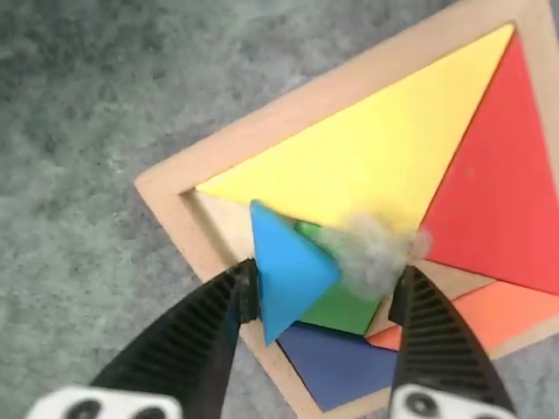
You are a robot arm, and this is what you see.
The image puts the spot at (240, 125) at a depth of 11.3 centimetres.
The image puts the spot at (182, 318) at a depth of 9.7 centimetres.
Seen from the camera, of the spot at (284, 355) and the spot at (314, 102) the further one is the spot at (284, 355).
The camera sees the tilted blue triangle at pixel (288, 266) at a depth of 12.0 centimetres.
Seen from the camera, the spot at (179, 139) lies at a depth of 12.1 centimetres.
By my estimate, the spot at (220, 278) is 11.2 centimetres from the camera.
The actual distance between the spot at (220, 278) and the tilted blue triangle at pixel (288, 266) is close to 2.1 centimetres.
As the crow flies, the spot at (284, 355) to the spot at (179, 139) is 8.4 centimetres.
